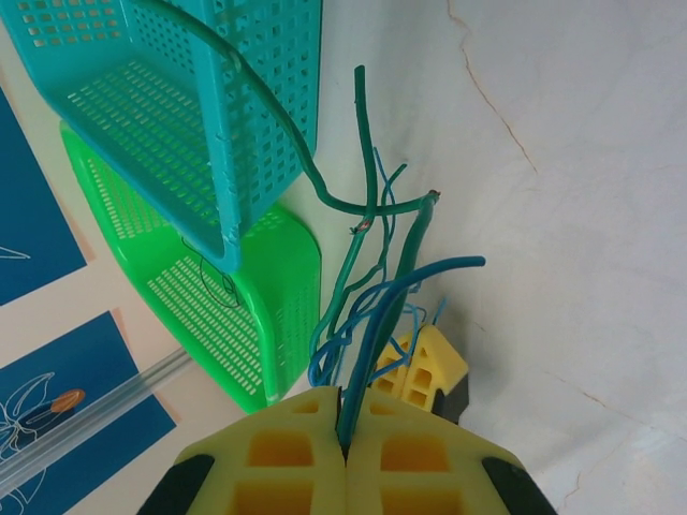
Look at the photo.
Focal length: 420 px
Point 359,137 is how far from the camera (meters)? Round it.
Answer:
0.28 m
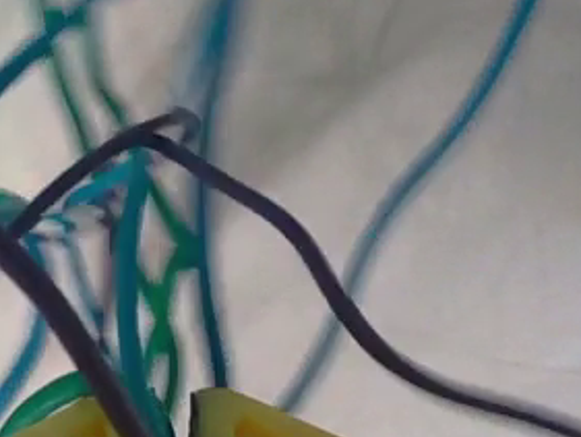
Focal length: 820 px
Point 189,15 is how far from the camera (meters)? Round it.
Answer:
0.15 m
